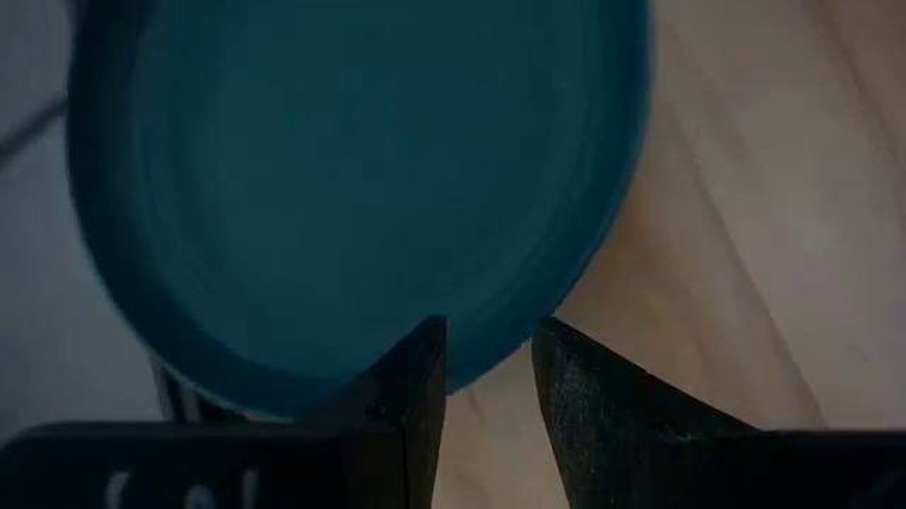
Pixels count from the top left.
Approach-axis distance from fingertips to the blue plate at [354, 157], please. Around 5.3cm to go.
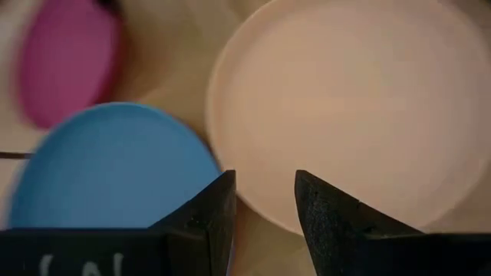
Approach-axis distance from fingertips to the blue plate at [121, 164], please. Around 11.2cm to go.
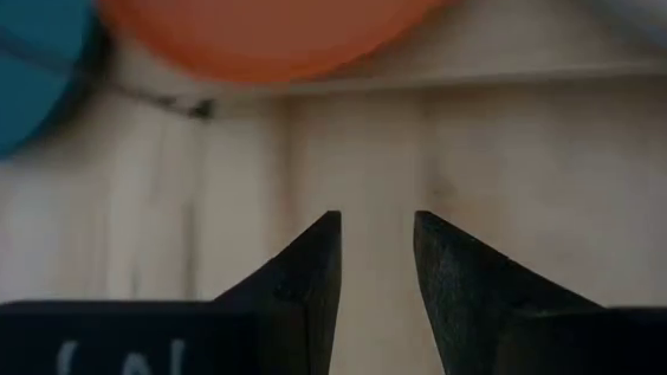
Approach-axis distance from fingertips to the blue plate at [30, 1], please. Around 20.6cm to go.
